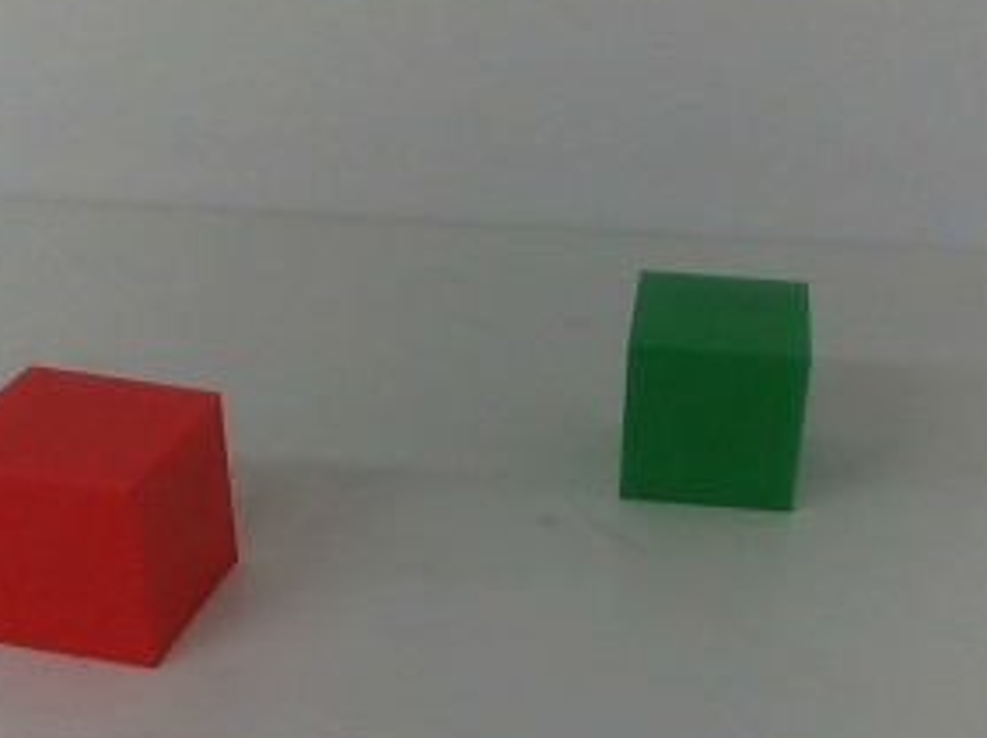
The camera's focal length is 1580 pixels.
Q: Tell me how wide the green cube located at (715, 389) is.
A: ~5.0 centimeters.
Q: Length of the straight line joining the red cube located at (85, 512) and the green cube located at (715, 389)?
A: ~17.1 centimeters.
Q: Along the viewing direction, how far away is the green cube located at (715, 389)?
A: ~43.8 centimeters.
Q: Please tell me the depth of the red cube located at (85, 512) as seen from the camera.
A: ~36.6 centimeters.
